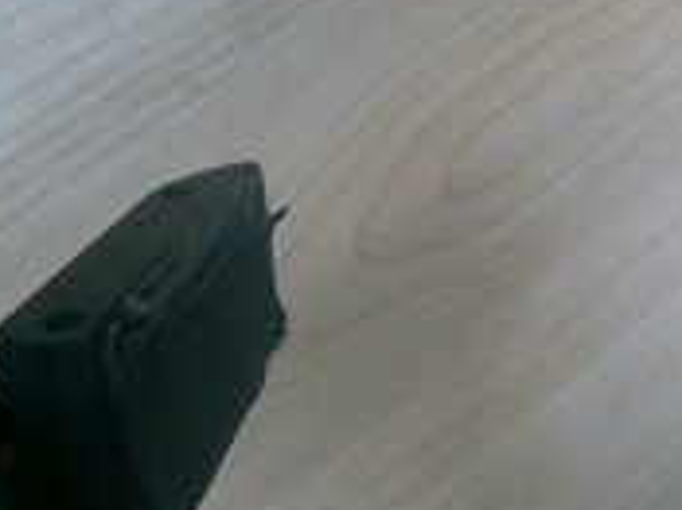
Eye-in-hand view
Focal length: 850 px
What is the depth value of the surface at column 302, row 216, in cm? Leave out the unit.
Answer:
17.3
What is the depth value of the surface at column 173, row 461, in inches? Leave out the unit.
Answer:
3.3
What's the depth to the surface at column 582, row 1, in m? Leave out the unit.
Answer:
0.168
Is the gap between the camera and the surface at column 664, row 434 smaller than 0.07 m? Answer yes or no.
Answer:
no
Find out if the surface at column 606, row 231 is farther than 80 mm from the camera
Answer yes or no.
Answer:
yes
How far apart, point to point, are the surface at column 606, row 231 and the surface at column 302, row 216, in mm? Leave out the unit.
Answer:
62
